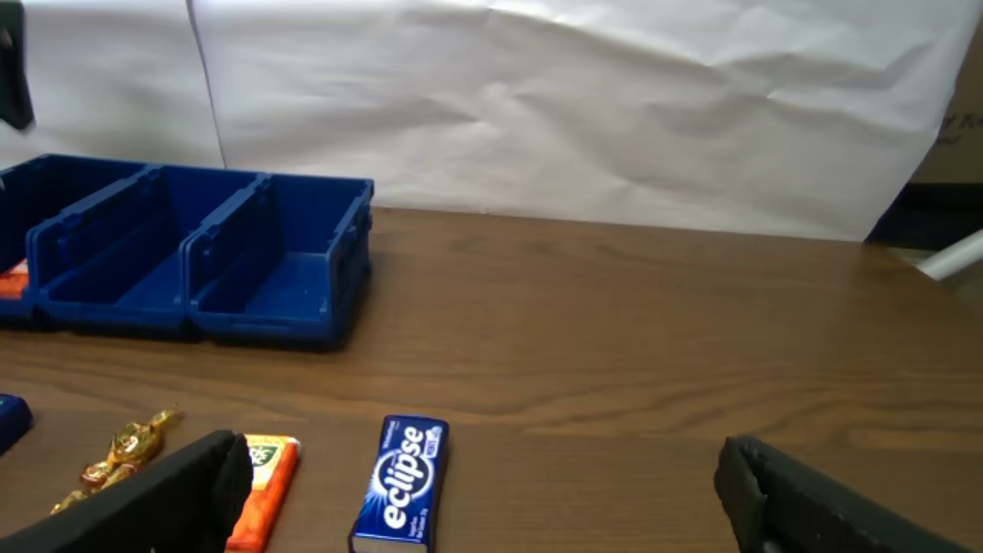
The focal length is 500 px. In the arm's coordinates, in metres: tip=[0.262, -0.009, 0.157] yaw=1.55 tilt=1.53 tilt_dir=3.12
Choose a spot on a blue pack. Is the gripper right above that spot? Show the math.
Blue pack: pixel (397, 516)
Going straight down, the gripper lands: below the image
Offset right in the image ≈ -0.035 m
Offset up in the image ≈ 0.075 m
Image right, in the arm's axes = (cos(yaw), sin(yaw)) = (cos(1.55), sin(1.55)) = (0.021, 1.000)
Image up, in the arm's axes = (-sin(yaw), cos(yaw)) = (-1.000, 0.021)
Move = offset right * image right + offset up * image up = -0.035 * (0.021, 1.000) + 0.075 * (-1.000, 0.021) = (-0.076, -0.033) m
New position = tip + move = (0.262, -0.009) + (-0.076, -0.033) = (0.186, -0.042) m
Length of the move = sqrt((-0.076)^2 + (-0.033)^2) = 0.083 m
Lined up (within 0.02 m)? 0.083 >= 0.02, so no
